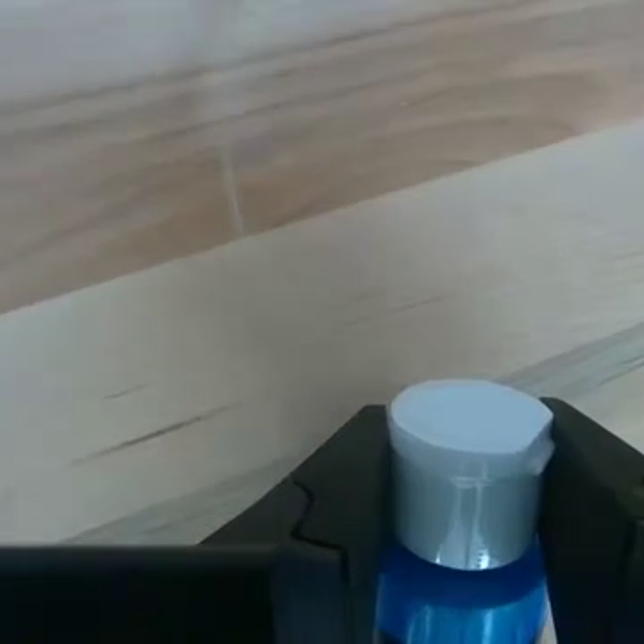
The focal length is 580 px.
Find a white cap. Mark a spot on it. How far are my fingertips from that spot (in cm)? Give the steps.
Where the fingertips would meet: at (443, 428), depth ≈ 11.0 cm
White cap: at (471, 446), depth ≈ 9.2 cm
Ahead = object depth − fingertip depth = 9.2 − 11.0 = -1.8 cm
Right of the fingertips ≈ 0.3 cm
Down from the fingertips ≈ 0.0 cm
Straight-line distance = √(ahead² + right² + down²) = √((-1.8)² + 0.3² + 0.0²) = 1.8 cm
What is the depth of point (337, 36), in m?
0.104
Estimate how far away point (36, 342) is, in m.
0.102
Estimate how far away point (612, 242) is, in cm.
12.7
